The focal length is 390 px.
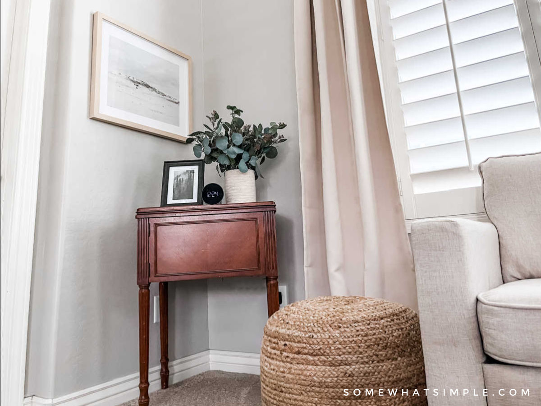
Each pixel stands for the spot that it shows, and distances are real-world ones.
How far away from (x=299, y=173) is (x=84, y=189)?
933mm

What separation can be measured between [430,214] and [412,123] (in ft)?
1.33

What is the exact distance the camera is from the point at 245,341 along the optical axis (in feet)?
6.20

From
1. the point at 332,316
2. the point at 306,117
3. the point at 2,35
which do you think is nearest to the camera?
the point at 2,35

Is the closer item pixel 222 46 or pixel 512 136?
pixel 512 136

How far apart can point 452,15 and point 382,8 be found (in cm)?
32

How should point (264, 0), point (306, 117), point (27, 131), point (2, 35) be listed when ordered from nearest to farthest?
1. point (2, 35)
2. point (27, 131)
3. point (306, 117)
4. point (264, 0)

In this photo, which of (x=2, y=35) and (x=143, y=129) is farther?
(x=143, y=129)

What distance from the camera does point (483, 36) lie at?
1.58 meters

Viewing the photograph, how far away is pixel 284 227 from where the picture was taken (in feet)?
6.15

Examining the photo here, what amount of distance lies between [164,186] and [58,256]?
1.56 ft

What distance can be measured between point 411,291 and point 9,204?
148 centimetres

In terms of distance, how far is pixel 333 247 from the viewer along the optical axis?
1.56m

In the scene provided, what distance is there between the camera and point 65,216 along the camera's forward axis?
1.48 meters

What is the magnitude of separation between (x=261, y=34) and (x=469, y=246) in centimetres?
159

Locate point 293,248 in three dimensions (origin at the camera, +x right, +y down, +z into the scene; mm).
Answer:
(106, 214, 1838)

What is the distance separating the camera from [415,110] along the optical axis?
168cm

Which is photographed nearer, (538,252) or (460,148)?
(538,252)

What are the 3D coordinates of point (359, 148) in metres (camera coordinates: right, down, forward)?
(0.35, -0.22, 1.56)

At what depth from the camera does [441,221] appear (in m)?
0.97

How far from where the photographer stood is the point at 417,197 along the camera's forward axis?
161 centimetres

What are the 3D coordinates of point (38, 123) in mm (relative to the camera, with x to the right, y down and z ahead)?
(-880, -301, 1493)

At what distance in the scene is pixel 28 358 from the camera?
1414mm
